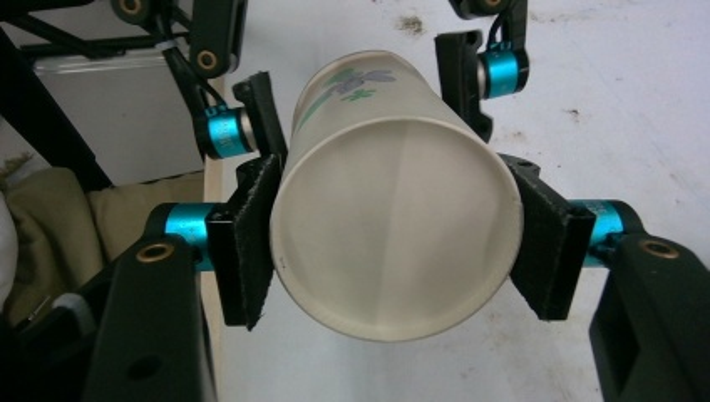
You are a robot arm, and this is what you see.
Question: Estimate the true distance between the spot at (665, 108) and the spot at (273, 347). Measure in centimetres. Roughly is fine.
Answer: Just about 32 cm.

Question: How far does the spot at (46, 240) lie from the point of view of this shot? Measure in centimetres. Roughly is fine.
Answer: It's about 29 cm away.

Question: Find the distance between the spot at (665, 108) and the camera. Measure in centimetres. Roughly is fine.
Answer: Estimated at 27 cm.

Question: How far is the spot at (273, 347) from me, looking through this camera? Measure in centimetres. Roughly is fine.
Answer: Approximately 19 cm.

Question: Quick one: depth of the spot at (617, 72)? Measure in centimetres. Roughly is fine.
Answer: It's 29 cm away.

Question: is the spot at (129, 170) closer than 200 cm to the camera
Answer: Yes

